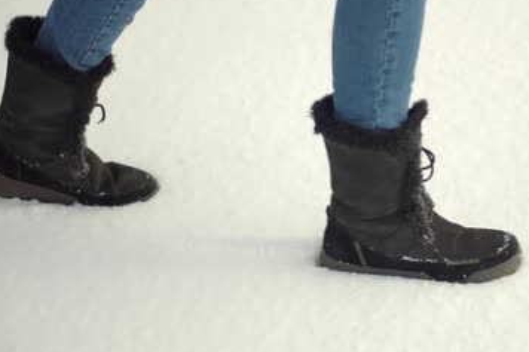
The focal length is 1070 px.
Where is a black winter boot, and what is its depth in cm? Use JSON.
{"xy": [397, 210], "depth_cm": 140.0}
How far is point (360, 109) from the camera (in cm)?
132.4
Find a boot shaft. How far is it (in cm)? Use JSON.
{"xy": [43, 98], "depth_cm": 146.4}
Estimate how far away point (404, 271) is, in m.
1.43
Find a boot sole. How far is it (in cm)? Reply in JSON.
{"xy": [422, 275], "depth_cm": 142.4}
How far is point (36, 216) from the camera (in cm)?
153.6
